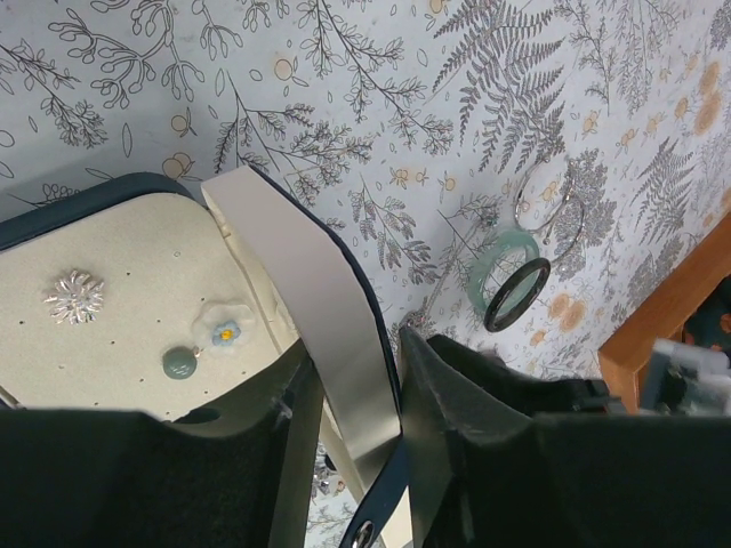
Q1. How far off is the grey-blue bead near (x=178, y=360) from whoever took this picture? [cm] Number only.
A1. 20.4

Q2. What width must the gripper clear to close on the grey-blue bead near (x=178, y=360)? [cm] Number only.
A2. 1.4

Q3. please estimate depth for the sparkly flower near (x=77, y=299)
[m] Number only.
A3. 0.174

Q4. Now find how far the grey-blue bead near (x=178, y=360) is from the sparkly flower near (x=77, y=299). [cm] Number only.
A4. 5.0

